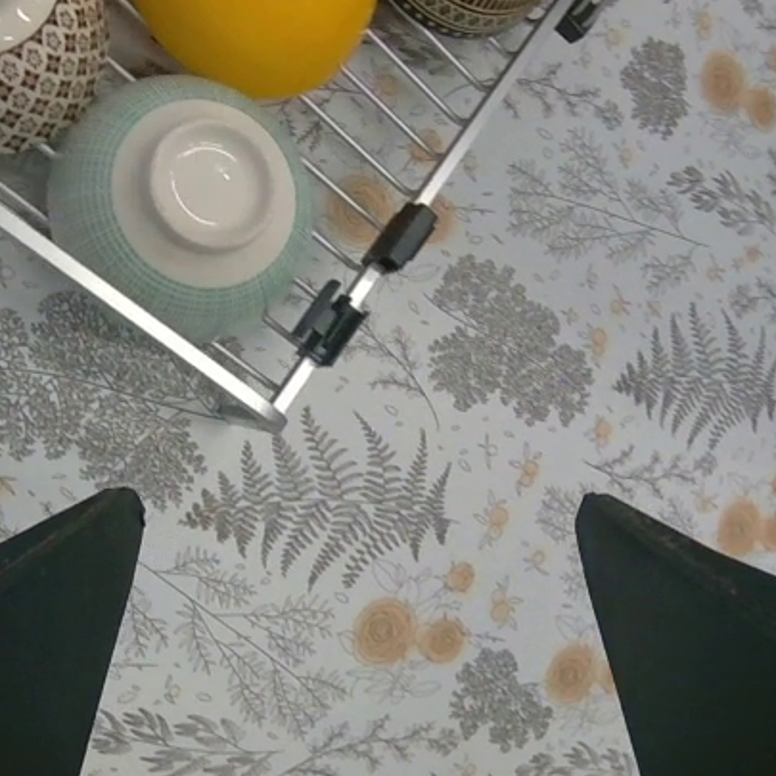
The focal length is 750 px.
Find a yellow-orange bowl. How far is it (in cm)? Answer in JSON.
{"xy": [267, 23], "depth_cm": 29.3}
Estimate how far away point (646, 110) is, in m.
0.480
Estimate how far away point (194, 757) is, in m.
0.395
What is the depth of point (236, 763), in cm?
40.5
